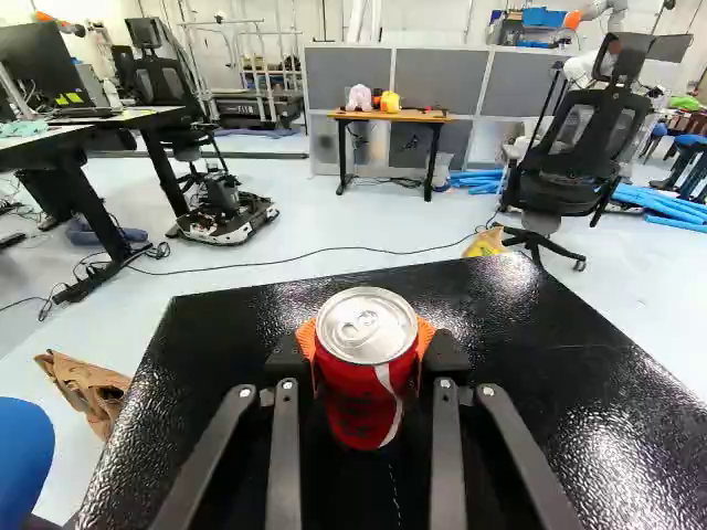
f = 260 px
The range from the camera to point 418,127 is 2.61 metres.
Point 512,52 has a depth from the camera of 2.21 metres.
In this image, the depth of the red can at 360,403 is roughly 0.14 metres.
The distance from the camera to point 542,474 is 0.09 metres.
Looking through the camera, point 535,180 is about 1.49 metres away.
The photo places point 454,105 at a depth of 2.49 metres.
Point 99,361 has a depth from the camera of 1.10 metres.
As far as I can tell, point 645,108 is 1.11 metres from the camera.
